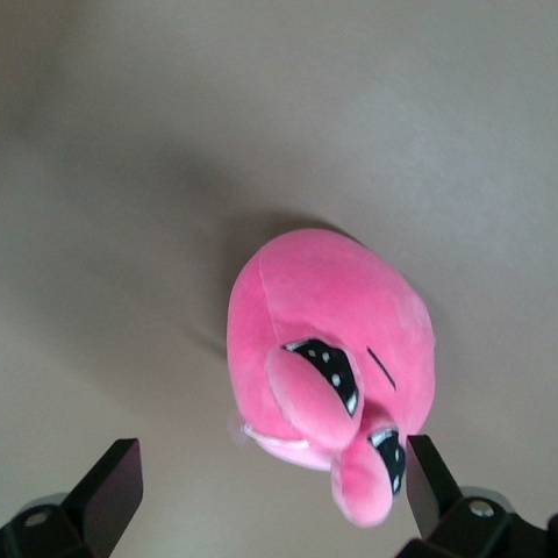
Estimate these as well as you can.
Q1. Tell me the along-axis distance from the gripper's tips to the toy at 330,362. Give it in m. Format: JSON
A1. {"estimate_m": 0.085}

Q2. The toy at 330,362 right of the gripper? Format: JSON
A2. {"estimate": true}

